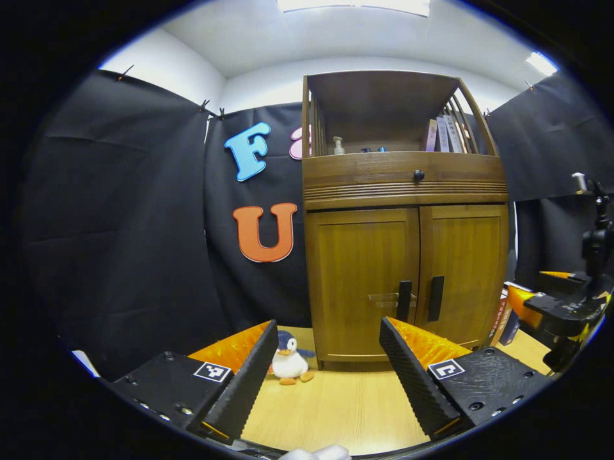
Operator: Is point (x=393, y=213) more remote from the camera than point (x=174, y=236)? Write 1 for yes and 0 for no.
Robot: 0
Operator: Please determine how far apart point (x=231, y=354) and point (x=226, y=114) are.
Robot: 1310 mm
Operator: How far away from the viewer does point (x=231, y=354) sit?
Robot: 91 mm
Operator: Which is farther out, point (x=177, y=309) or point (x=481, y=336)?
Robot: point (x=177, y=309)
Operator: distance point (x=393, y=213) and point (x=174, y=236)
Robot: 810 mm
Operator: Work out how far point (x=364, y=130) is from the camera's viewpoint.
Robot: 794 mm
